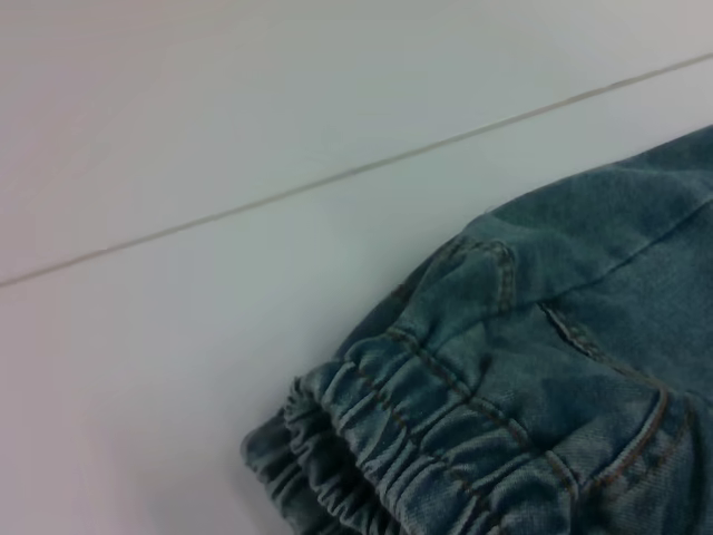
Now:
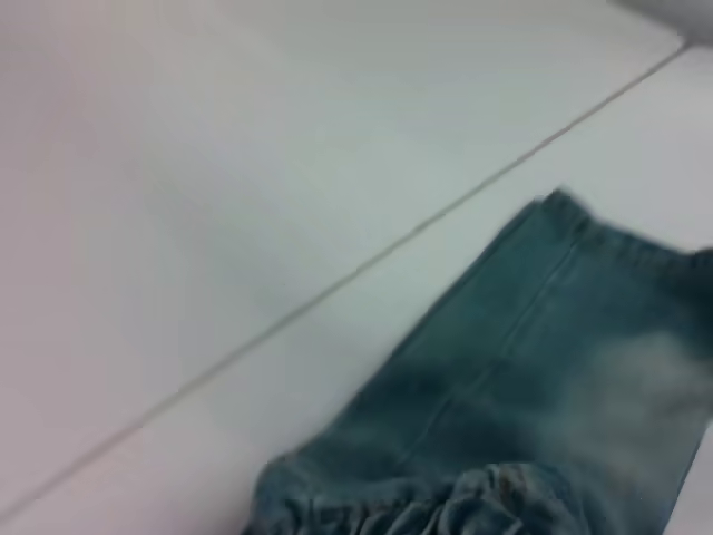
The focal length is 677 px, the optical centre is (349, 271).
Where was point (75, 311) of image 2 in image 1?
[344, 86]
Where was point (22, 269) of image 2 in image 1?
[295, 44]
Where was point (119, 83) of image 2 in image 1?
out of view
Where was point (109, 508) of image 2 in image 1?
[366, 259]
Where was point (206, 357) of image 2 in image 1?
[481, 146]
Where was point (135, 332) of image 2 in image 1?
[404, 113]
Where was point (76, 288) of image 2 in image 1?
[346, 67]
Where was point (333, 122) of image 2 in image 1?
out of view
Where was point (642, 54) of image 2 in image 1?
out of view
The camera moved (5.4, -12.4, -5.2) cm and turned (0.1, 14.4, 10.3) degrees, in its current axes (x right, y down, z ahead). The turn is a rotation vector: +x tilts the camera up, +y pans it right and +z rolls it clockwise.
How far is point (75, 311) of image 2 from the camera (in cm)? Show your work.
Match in image 1: (344, 86)
Lens distortion: small
With the camera's turn undone = (344, 86) rotated by (-0.1, -14.4, -10.3) degrees = (136, 100)
Shift in y = 100 - 311 = -211 px
Pixels from centre = 100 - 271 = -171 px
Depth = (focal length * move down - pixels from centre * move ahead) / shift = (677 * (-12.4) - (-171) * (-5.2)) / (-211) = (-8394.8 - 889.2) / (-211) = -9284 / (-211) = 44.0 cm
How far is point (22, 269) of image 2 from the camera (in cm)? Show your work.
Match in image 1: (295, 44)
Lens distortion: small
With the camera's turn undone = (295, 44) rotated by (-0.1, -14.4, -10.3) degrees = (74, 61)
Shift in y = 61 - 269 = -208 px
Pixels from centre = 61 - 271 = -210 px
Depth = (focal length * move down - pixels from centre * move ahead) / shift = (677 * (-12.4) - (-210) * (-5.2)) / (-208) = (-8394.8 - 1092) / (-208) = -9486.8 / (-208) = 45.6 cm
